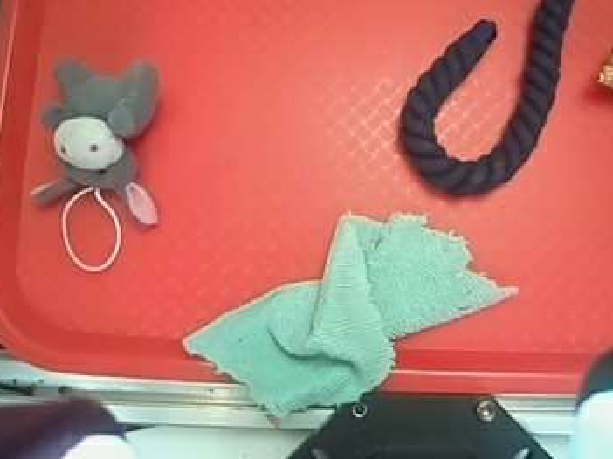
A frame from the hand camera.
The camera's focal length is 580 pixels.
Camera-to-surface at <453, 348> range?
28.8 cm

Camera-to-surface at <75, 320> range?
30.6 cm

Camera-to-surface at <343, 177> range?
29.9 cm

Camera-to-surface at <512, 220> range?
29.1 cm

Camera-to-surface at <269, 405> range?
28.3 cm

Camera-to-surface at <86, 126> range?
28.2 cm

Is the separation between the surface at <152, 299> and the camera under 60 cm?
yes

